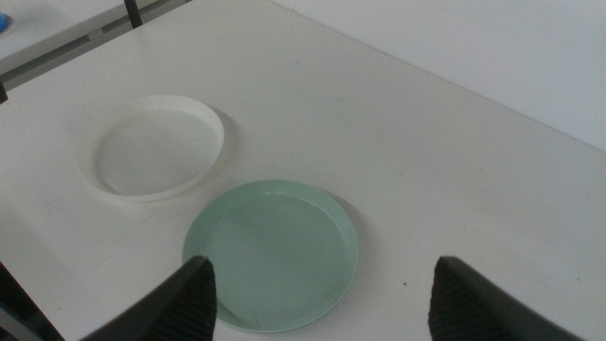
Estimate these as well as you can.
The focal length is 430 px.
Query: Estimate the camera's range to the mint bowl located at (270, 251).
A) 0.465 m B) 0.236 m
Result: A
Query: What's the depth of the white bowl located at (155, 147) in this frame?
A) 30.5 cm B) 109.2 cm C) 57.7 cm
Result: C
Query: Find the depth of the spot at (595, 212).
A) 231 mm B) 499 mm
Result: B
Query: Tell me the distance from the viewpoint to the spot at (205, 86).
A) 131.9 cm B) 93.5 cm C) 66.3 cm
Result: C
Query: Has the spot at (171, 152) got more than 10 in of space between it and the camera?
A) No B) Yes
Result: B
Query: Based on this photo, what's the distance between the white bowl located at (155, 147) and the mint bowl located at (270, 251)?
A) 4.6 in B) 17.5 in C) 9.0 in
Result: C
